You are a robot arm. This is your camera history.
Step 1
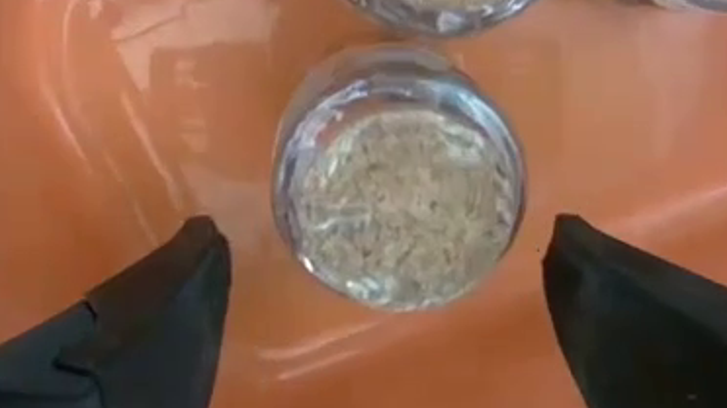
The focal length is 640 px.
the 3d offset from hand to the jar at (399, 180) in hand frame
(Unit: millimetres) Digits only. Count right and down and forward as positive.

[+0, -20, -15]

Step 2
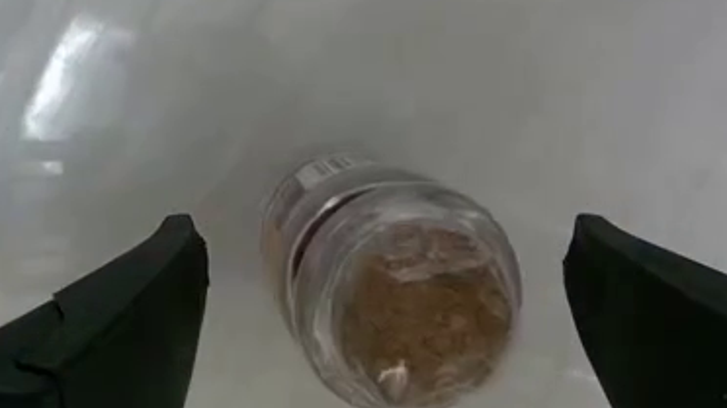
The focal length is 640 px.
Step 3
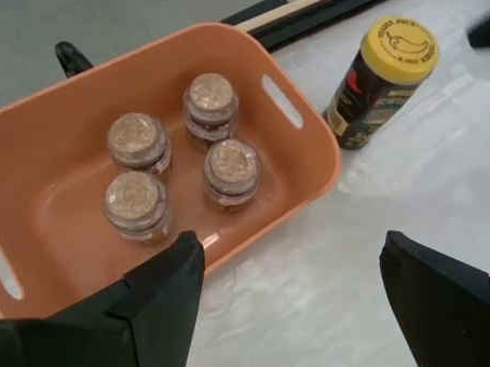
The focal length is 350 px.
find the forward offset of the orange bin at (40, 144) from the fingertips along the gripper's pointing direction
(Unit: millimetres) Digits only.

130

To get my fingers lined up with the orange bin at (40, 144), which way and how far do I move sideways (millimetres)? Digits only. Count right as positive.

-156

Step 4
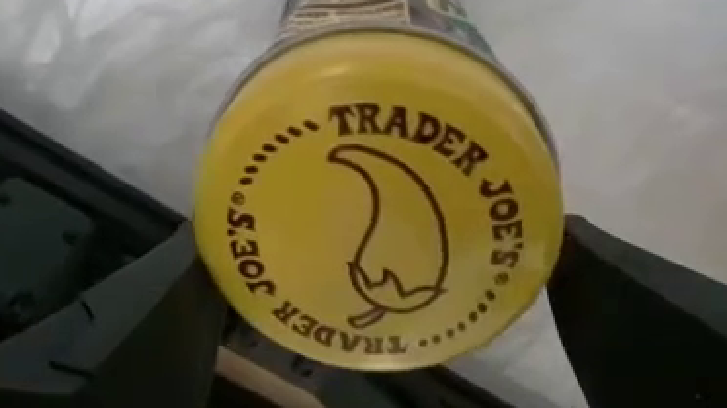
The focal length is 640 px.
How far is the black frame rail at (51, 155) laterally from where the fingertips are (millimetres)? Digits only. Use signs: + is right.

-95

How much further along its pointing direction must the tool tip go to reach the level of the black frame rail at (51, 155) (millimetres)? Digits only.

85

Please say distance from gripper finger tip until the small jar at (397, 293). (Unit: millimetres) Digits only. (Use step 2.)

17

